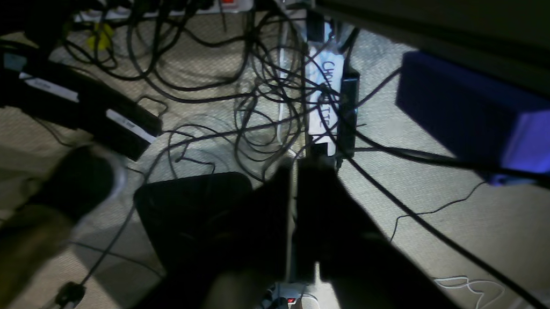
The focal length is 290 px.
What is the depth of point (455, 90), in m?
0.162
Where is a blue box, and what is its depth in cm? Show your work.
Position in the image: (493, 122)
Edges: (501, 165), (529, 91)
Size in the image = √((529 - 501)² + (165 - 91)²) = 79 px
Physical size ≈ 3.6 cm
Depth = focal length · physical size / size in the image = 290 · 3.6 / 79 = 13.2 cm
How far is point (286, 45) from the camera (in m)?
0.606
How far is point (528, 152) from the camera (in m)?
0.137
